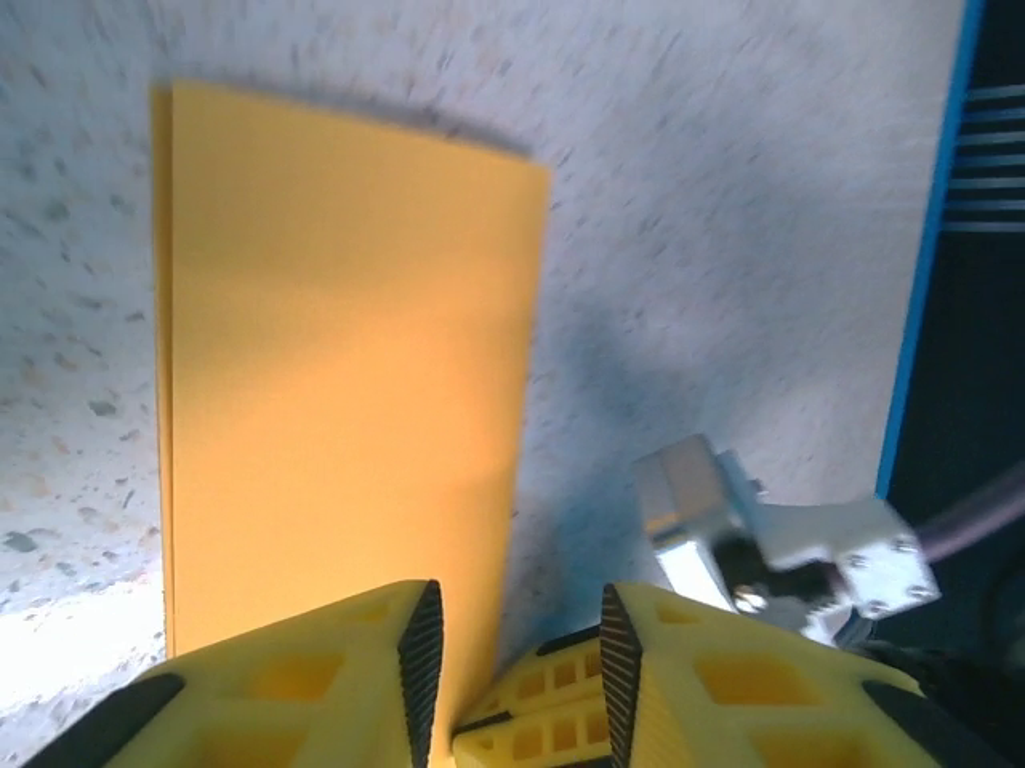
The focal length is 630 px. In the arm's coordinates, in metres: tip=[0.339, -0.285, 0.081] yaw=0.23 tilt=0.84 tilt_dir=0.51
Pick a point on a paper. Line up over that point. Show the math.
Paper: pixel (337, 351)
Where the gripper would land: (285, 474)
Gap right in the image ≈ 0.015 m
Gap up in the image ≈ 0.026 m
Image right, in the arm's axes = (cos(yaw), sin(yaw)) = (cos(0.23), sin(0.23)) = (0.974, 0.228)
Image up, in the arm's axes = (-sin(yaw), cos(yaw)) = (-0.228, 0.974)
Move = gap right * image right + gap up * image up = 0.015 * (0.974, 0.228) + 0.026 * (-0.228, 0.974) = (0.009, 0.029) m
Target = tip + move = (0.339, -0.285) + (0.009, 0.029) = (0.348, -0.256) m
Length of the move = sqrt(0.009^2 + 0.029^2) = 0.030 m
Lined up to begin with (within 0.02 m)? 0.030 >= 0.02, so no
